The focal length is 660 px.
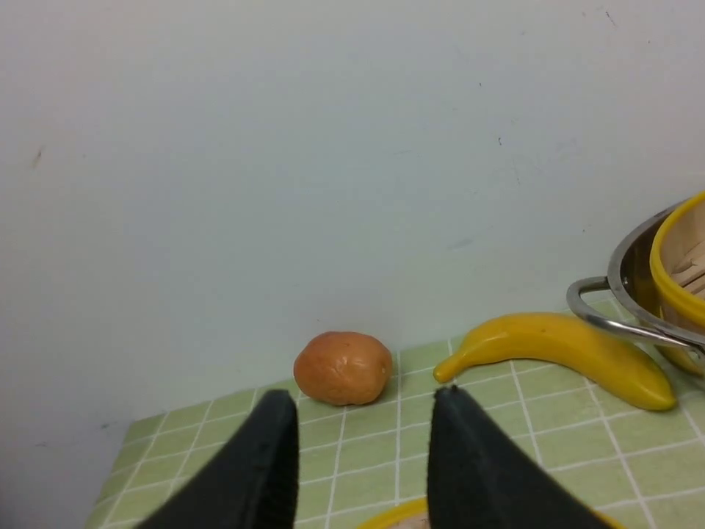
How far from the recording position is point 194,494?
81 millimetres

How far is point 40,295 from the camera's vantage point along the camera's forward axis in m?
0.516

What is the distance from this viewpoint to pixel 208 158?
1.538 feet

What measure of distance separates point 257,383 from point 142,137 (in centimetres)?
21.6

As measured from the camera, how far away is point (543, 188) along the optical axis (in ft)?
1.551

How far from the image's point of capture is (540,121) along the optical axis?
1.486 ft

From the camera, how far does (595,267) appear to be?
0.494m

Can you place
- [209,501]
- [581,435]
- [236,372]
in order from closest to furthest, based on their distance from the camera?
[209,501], [581,435], [236,372]

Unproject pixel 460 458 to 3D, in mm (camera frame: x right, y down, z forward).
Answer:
(15, 27, 93)

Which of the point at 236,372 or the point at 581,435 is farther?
the point at 236,372

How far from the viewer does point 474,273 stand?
0.501m

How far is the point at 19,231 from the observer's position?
0.494 metres

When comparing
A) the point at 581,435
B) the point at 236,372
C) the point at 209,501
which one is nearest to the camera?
the point at 209,501

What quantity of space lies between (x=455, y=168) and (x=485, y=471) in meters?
0.397

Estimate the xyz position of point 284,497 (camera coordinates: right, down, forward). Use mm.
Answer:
(-10, 34, 97)

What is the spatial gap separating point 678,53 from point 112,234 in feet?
1.347

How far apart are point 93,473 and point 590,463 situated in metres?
0.430

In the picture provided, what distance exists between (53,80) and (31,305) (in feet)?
0.585

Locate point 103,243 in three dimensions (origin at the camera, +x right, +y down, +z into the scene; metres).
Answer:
(-0.186, -0.016, 0.497)

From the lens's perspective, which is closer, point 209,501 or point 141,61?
point 209,501

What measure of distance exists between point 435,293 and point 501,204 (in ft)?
0.279

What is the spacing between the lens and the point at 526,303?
1.673 feet

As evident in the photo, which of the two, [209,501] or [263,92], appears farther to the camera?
[263,92]
